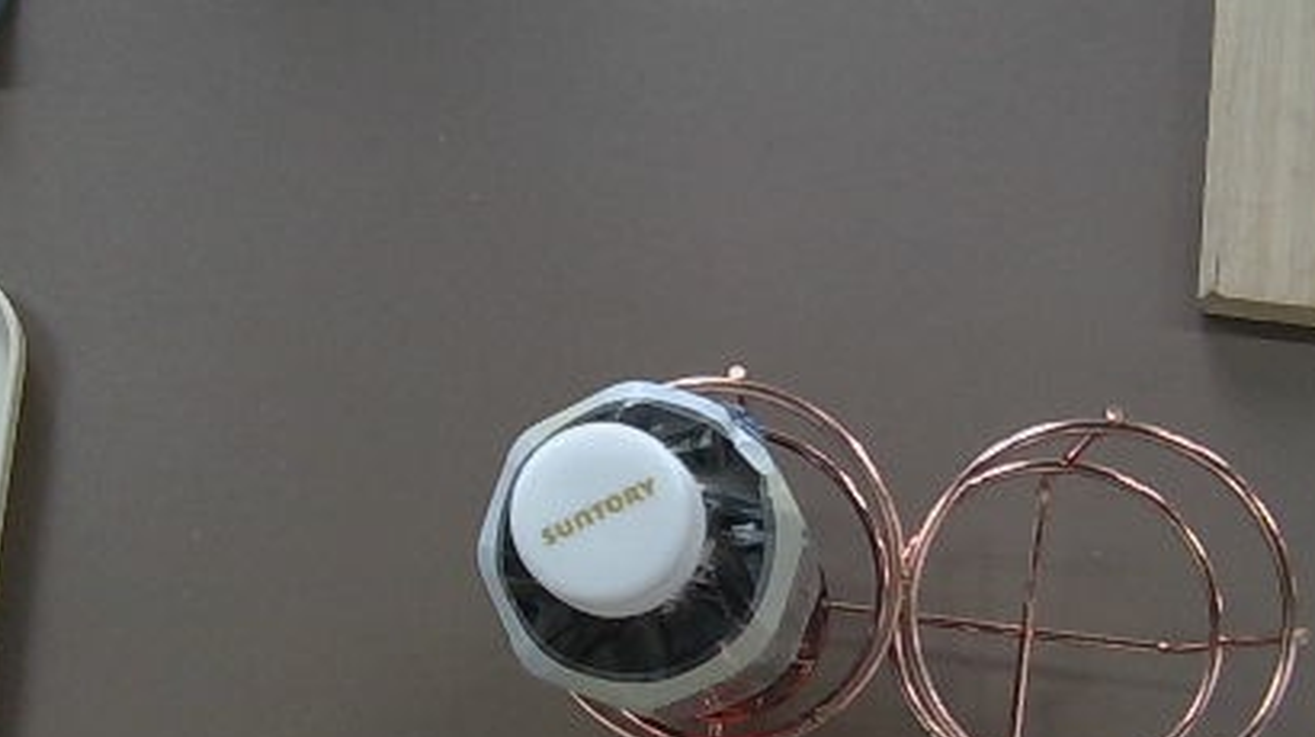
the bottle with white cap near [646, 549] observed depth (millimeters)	281
